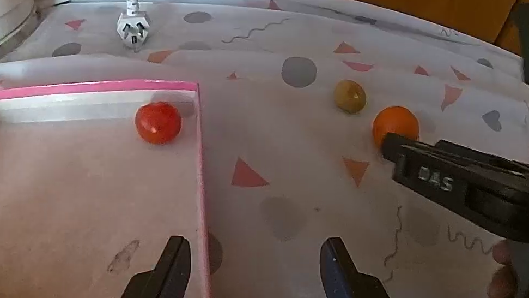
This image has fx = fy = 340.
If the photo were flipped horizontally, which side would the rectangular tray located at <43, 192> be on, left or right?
Right

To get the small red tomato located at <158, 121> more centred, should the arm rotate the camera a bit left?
Yes

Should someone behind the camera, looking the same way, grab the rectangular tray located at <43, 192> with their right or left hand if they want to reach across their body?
Right

